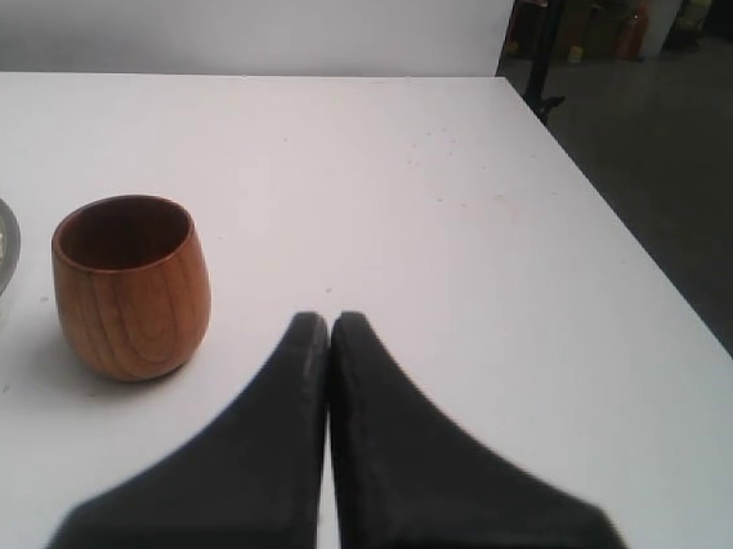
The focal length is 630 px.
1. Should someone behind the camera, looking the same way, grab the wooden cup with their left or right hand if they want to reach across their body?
right
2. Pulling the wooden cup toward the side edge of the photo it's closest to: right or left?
left
